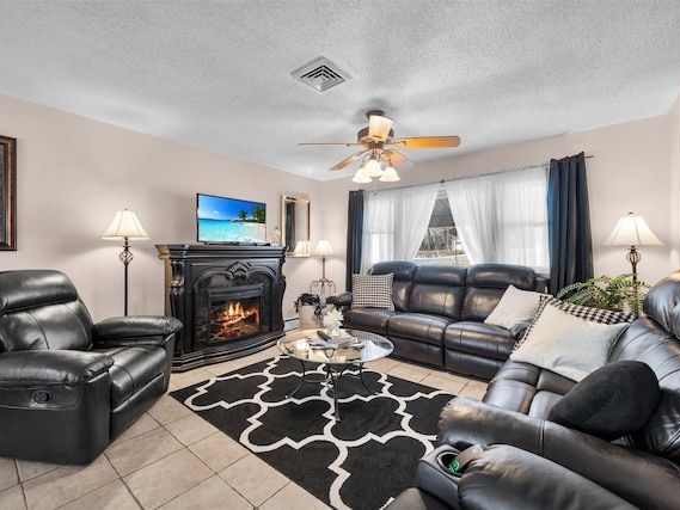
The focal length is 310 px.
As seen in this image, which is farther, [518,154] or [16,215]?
[518,154]

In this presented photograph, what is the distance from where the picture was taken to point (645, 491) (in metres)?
0.81

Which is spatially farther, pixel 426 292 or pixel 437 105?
pixel 426 292

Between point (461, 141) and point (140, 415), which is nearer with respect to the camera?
point (140, 415)

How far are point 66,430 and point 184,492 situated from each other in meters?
0.70

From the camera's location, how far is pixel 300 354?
7.71ft

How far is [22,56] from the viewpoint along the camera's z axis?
1.93m

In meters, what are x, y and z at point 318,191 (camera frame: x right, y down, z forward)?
(-0.38, -1.08, 5.38)

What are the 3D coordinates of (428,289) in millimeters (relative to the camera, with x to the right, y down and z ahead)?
(1078, 428, 3943)

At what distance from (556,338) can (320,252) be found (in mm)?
3376

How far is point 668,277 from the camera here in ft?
5.75

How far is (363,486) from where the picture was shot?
1.60m

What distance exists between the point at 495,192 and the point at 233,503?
3891mm

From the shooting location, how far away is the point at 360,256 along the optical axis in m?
4.93

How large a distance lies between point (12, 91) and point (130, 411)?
2635mm

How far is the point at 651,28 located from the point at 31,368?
3.80 meters

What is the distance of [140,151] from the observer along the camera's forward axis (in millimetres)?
3217

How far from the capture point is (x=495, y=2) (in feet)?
5.34

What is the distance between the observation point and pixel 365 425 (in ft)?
7.07

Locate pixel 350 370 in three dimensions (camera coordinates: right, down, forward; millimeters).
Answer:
(96, 1129, 3074)

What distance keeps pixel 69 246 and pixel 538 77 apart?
4074mm

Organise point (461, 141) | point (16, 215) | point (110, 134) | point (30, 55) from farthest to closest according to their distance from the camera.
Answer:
1. point (461, 141)
2. point (110, 134)
3. point (16, 215)
4. point (30, 55)

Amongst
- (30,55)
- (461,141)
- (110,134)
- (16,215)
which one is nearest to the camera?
(30,55)
